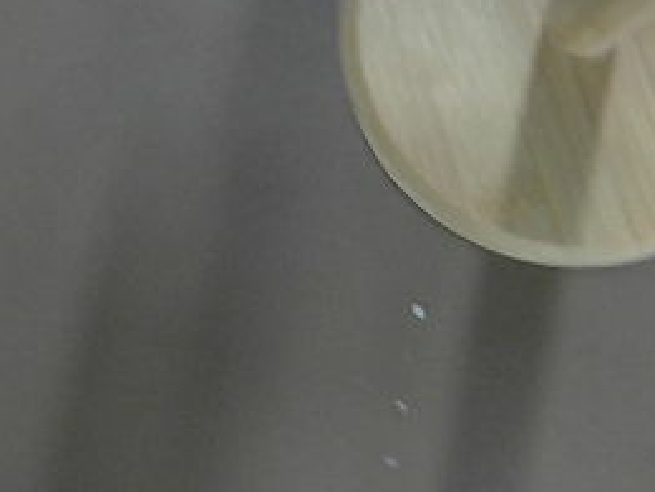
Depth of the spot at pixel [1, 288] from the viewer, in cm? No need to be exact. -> 36
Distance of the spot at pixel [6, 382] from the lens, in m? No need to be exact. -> 0.36
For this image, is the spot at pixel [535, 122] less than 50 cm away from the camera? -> Yes
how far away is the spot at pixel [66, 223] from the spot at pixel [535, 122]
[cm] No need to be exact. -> 15
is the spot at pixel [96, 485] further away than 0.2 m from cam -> Yes
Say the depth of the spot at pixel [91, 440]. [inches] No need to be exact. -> 14
